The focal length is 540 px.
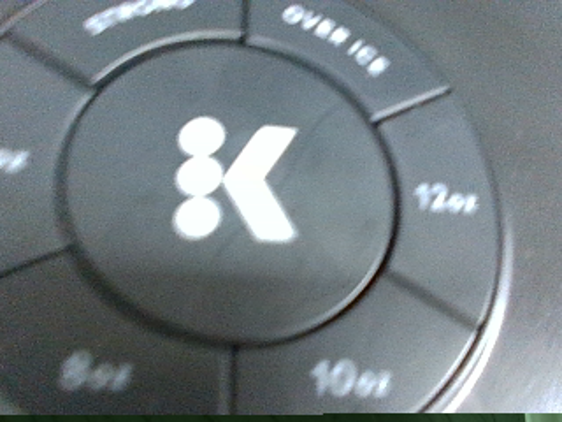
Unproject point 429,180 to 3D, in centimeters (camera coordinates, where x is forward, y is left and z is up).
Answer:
(7.0, -1.8, 0.4)

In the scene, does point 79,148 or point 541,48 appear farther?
point 541,48

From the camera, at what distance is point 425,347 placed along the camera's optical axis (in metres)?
0.063

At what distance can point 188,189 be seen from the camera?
64mm

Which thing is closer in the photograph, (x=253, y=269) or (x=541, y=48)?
(x=253, y=269)

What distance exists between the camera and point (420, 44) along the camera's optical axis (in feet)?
0.259

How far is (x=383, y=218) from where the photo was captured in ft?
0.219

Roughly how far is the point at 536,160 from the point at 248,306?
46mm

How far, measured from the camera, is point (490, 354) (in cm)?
6.5

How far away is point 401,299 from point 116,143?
0.038 meters

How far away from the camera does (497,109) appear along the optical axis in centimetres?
7.8

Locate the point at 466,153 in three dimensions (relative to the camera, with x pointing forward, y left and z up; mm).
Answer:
(72, -24, 8)

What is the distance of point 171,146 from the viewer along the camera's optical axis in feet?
0.212

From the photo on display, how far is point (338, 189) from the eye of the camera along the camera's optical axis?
0.067m

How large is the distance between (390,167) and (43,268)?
4.3cm

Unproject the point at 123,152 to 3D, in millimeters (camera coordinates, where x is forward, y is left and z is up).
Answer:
(64, 20, 7)

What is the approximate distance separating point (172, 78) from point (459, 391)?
0.051 metres

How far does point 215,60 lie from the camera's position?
0.228ft

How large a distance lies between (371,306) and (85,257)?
0.033m
